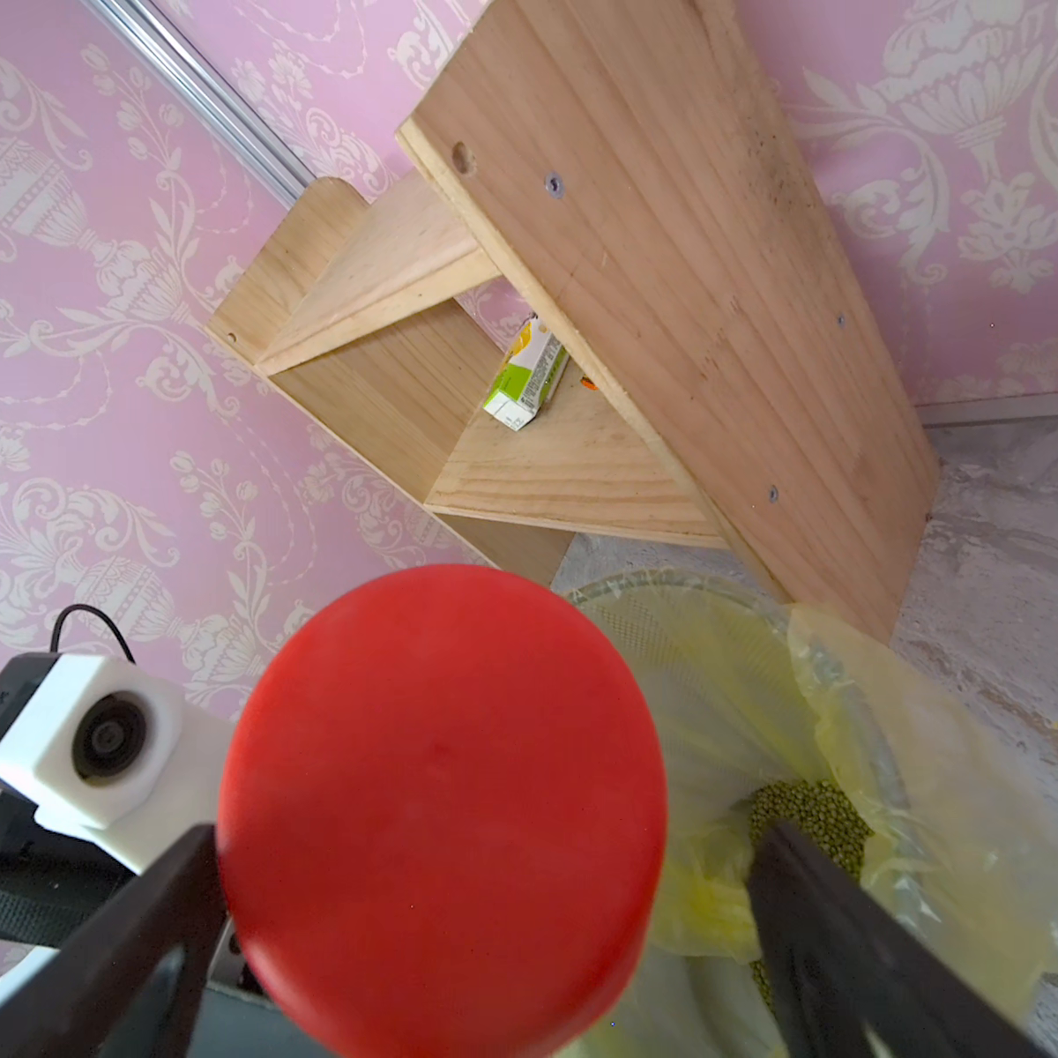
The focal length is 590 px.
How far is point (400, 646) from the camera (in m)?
0.092
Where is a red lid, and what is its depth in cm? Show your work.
Pixel: (446, 780)
Edges: (218, 812), (665, 809)
Apparent size = √((665 - 218)² + (812 - 809)²) = 447 px
Real size ≈ 6.3 cm
Depth = focal length · real size / apparent size = 590 · 6.3 / 447 = 8.3 cm
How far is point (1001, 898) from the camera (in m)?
0.179
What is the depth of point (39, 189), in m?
0.590
